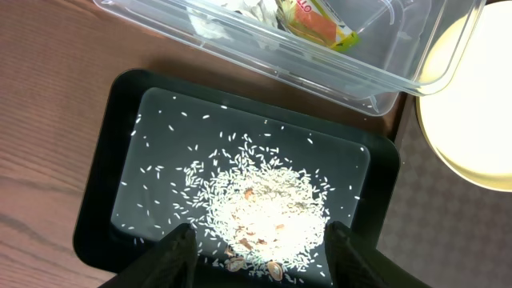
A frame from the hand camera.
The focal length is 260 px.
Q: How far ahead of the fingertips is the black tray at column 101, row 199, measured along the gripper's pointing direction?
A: 0.135 meters
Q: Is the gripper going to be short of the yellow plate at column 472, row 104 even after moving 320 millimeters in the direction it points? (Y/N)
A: N
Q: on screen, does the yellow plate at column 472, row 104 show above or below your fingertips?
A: above
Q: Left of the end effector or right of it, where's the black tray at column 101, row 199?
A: left
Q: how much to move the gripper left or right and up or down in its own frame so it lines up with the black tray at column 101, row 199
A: left by 0.155 meters, down by 0.090 meters
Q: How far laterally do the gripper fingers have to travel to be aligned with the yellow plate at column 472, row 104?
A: right by 0.225 meters
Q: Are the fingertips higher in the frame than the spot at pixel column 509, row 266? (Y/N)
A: Y
